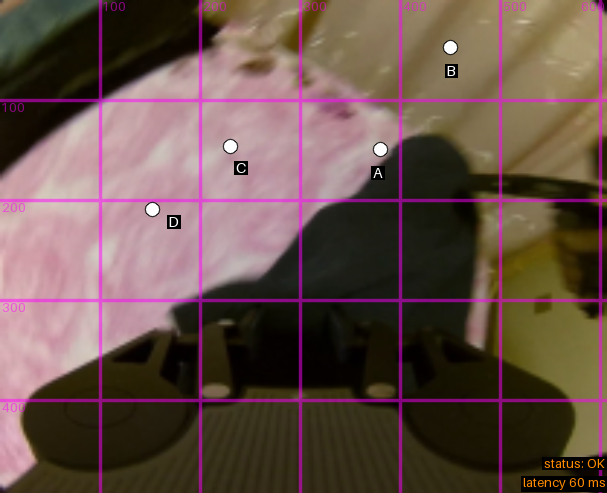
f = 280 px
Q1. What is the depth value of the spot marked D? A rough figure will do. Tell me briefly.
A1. I'd say 8 in.

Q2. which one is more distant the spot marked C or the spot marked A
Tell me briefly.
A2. Looks like the spot marked A.

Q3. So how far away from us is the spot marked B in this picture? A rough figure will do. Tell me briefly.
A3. Close to 24 in.

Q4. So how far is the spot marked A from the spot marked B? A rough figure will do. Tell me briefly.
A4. Roughly 27 in in a straight line.

